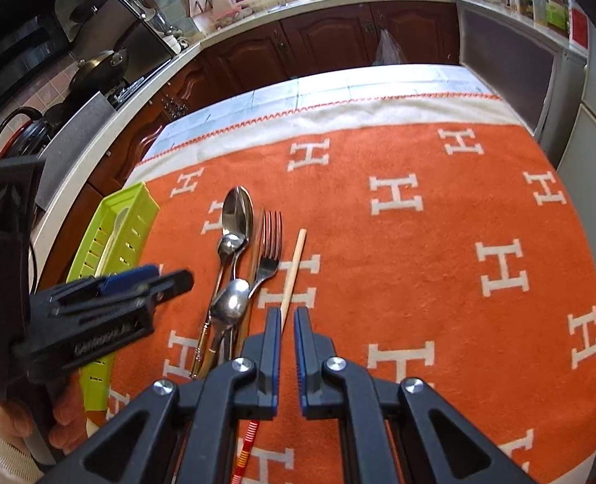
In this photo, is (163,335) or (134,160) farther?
(134,160)

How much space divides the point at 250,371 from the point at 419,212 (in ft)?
0.599

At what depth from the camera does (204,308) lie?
8.27 inches

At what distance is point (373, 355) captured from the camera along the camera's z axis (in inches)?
5.97

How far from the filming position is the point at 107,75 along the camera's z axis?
20.91 inches

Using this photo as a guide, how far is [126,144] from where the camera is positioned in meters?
0.511

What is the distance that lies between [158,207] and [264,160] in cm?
16.3

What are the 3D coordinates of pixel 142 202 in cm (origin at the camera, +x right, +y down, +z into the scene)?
(-19.9, -5.2, 28.2)

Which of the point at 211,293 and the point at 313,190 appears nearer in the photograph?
the point at 211,293

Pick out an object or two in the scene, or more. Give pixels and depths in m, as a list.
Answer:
- pale chopstick (293,269): 0.202 m

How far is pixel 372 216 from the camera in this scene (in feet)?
0.682

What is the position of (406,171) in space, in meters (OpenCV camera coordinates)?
(0.104, -0.068, 0.222)

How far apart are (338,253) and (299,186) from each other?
0.087m

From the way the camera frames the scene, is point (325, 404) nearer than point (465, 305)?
Yes

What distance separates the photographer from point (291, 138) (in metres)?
0.299

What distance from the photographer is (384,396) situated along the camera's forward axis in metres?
0.065

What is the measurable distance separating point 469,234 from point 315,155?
0.580ft

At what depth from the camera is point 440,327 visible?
14.7cm
